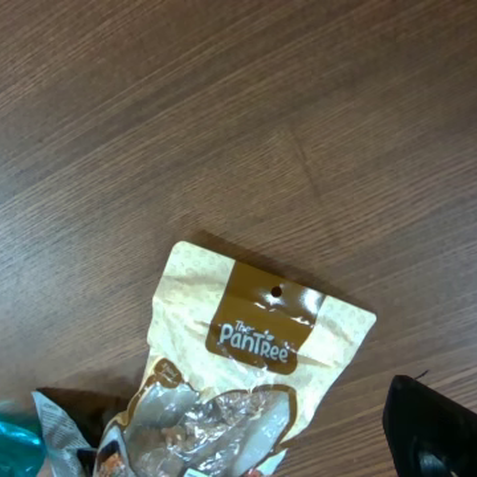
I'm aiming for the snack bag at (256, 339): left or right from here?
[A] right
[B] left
[A] right
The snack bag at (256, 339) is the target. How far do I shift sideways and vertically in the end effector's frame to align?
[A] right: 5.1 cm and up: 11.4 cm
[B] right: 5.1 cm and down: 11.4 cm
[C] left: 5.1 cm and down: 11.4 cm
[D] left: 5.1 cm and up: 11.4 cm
[B] right: 5.1 cm and down: 11.4 cm
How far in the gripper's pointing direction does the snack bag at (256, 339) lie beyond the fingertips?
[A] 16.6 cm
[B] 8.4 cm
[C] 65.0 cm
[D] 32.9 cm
[A] 16.6 cm
